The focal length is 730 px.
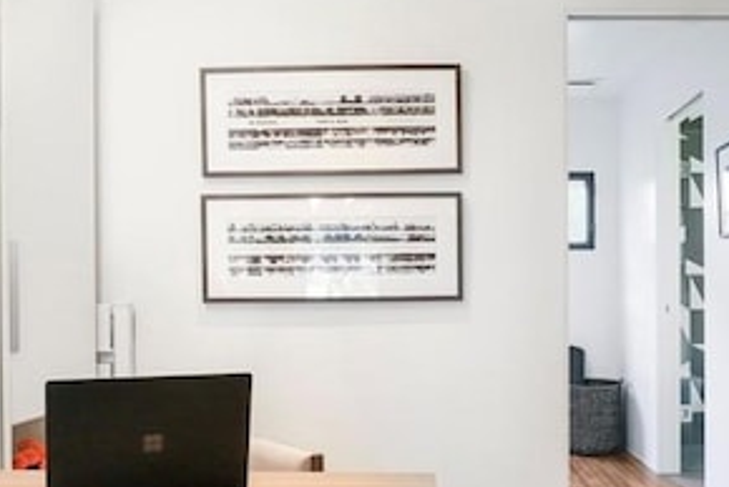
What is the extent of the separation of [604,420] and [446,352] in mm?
2671

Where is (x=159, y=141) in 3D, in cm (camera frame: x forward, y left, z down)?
(308, 81, -40)

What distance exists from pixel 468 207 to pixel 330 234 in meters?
0.57

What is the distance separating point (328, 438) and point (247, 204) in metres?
1.00

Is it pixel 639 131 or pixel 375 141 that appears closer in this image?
pixel 375 141

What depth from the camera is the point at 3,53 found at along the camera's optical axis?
2.40 m

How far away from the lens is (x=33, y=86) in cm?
258

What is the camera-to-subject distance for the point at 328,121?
3.00 m

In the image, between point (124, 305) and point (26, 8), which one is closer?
point (26, 8)

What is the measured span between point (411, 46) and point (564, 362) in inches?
56.3

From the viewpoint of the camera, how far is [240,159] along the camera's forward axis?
302 cm

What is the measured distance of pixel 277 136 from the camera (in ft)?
9.88

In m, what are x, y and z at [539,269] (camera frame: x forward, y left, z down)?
(2.90, -0.72, 0.11)

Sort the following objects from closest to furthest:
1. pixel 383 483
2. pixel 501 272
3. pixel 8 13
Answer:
pixel 383 483 < pixel 8 13 < pixel 501 272

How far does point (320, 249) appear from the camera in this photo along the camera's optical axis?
299 cm

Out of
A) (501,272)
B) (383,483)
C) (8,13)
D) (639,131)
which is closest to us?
(383,483)

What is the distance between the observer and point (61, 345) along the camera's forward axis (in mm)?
2689

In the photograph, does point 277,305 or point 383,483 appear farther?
point 277,305

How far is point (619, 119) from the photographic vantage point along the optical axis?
544 centimetres

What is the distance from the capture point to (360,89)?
9.82 feet

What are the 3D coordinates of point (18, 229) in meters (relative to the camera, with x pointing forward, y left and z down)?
(2.44, 1.09, -0.03)

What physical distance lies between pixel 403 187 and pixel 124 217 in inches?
44.8

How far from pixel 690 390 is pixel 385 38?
3223 mm
